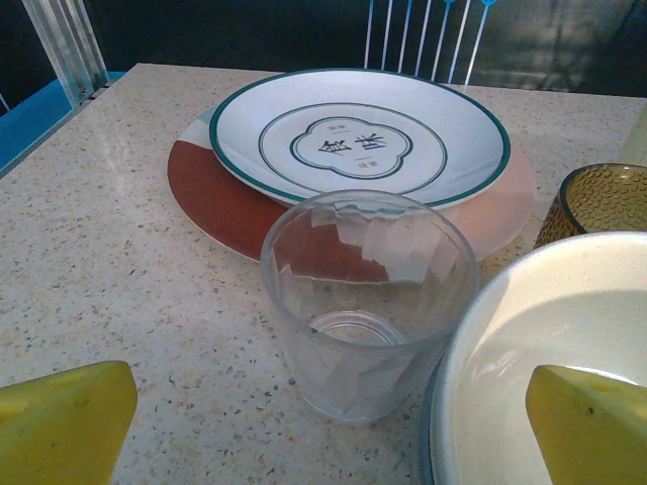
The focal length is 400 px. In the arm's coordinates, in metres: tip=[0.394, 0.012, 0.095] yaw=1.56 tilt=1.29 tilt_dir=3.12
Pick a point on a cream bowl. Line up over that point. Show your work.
Cream bowl: at (537, 333)
Going straight down, the gripper lands: below the picture
Error right in the picture ~ 0.068 m
Error up in the picture ~ 0.027 m
Picture right, in the arm's axes = (cos(yaw), sin(yaw)) = (cos(1.56), sin(1.56)) = (0.011, 1.000)
Picture up, in the arm's axes = (-sin(yaw), cos(yaw)) = (-1.000, 0.011)
Move = error right * picture right + error up * picture up = 0.068 * (0.011, 1.000) + 0.027 * (-1.000, 0.011) = (-0.026, 0.068) m
Goal = tip + move = (0.394, 0.012) + (-0.026, 0.068) = (0.368, 0.080) m
Distance to move = sqrt((-0.026)**2 + 0.068**2) = 0.073 m
Lined up already (within 0.02 m)? 0.073 >= 0.02, so no
